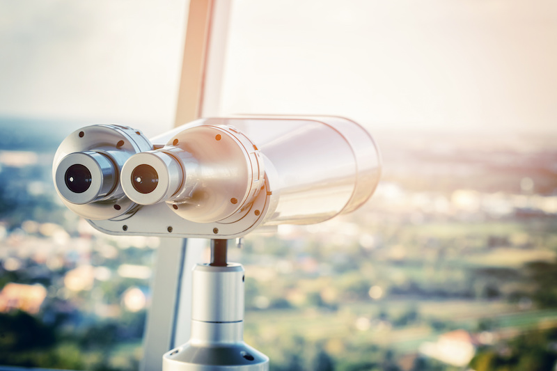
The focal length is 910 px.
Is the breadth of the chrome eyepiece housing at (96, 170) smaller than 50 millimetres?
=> Nope.
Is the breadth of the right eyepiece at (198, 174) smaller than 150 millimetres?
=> Yep.
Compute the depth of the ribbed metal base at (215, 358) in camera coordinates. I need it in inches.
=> 32.2 inches or so.
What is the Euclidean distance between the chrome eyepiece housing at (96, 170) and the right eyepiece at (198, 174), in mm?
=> approx 83 millimetres
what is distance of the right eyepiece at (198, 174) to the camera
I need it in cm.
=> Its depth is about 74.7 centimetres.
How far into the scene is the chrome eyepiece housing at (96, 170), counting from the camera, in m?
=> I'd estimate 0.737 metres.
